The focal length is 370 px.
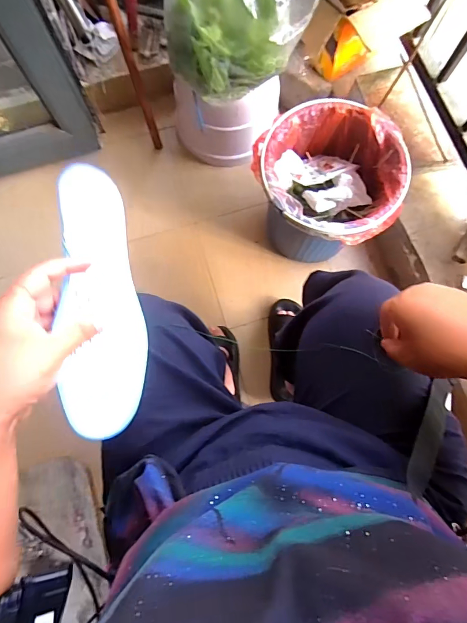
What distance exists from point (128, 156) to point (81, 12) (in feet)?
1.096

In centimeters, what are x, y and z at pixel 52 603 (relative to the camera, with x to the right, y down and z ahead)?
(-13.5, 21.8, 27.9)

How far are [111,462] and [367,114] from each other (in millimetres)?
773

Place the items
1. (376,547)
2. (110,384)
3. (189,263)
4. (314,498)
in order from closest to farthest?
(376,547) < (314,498) < (110,384) < (189,263)

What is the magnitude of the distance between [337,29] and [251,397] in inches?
34.45

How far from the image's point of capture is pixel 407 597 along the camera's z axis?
166 mm

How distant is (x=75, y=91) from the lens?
88.5cm

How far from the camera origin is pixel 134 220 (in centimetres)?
102.9

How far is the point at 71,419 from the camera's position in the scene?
0.298 meters

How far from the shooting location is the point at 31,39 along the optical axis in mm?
729

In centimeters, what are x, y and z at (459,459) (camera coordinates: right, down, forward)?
(23.1, 15.1, 38.3)

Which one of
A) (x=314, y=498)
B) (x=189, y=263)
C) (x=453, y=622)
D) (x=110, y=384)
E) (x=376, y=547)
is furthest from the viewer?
(x=189, y=263)

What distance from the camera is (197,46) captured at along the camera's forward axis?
0.719 metres

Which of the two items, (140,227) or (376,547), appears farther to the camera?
(140,227)

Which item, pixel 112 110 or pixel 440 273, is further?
pixel 112 110

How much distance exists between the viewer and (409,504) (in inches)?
11.24

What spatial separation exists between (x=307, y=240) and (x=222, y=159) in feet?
1.291

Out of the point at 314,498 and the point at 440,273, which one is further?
the point at 440,273

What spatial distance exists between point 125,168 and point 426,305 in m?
0.969

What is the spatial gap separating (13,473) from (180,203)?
2.881 ft

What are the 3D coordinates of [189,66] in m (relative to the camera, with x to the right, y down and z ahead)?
(-0.090, -0.500, 0.762)

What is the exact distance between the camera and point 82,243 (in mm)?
337

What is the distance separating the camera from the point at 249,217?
3.304 feet
